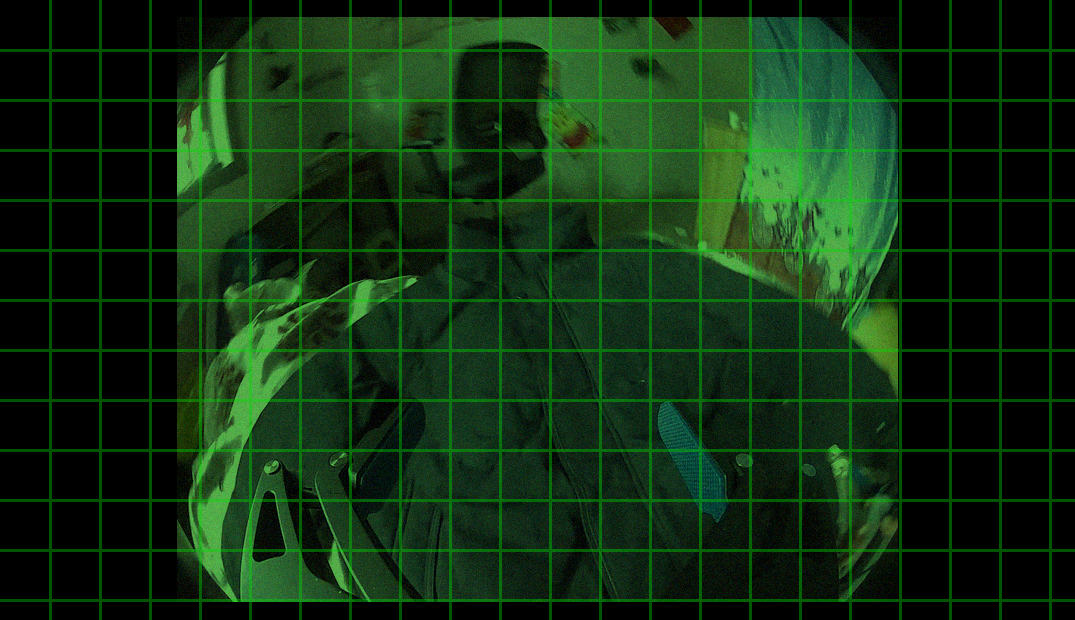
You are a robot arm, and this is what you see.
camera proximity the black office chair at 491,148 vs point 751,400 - point 751,400
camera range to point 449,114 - 47.6 inches
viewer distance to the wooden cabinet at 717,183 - 40.2 inches
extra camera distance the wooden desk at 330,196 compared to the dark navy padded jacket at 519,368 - 18.4 inches
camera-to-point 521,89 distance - 27.9 inches
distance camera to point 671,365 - 10.1 inches
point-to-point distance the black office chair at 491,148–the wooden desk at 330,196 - 25.1 inches
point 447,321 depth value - 12.7 inches
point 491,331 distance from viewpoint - 11.8 inches
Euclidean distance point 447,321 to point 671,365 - 10.2 inches
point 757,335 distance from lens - 9.8 inches
